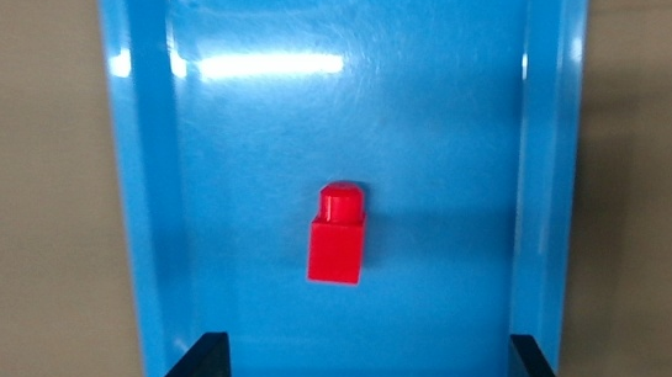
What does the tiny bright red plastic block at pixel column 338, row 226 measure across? ~1.2 in
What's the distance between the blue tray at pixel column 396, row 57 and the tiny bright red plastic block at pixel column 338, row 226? ~4.2 in
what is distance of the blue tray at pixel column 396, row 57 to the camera ~11.3 in
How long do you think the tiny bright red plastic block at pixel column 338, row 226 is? ~2.3 in
